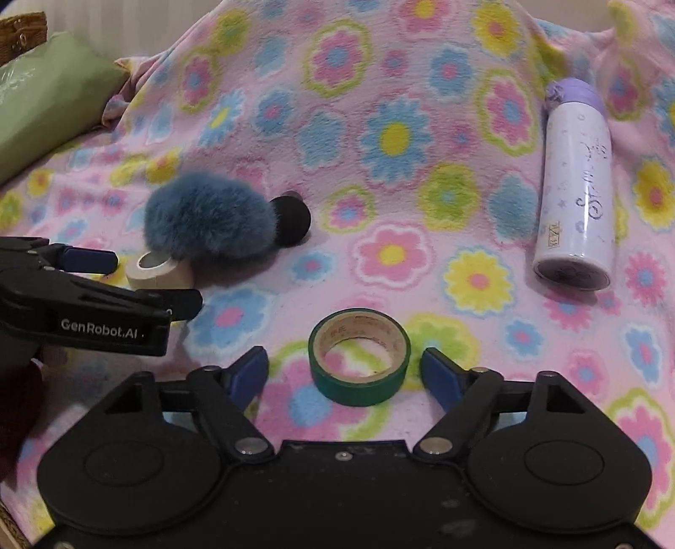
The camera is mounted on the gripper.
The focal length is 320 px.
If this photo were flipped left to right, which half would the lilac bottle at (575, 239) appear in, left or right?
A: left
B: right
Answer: A
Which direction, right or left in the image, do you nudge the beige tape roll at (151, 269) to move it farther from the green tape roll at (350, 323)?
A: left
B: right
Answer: A
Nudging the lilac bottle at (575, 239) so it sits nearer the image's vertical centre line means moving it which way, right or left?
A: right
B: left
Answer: B
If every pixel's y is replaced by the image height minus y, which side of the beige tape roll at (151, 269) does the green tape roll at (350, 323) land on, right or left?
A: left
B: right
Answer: B
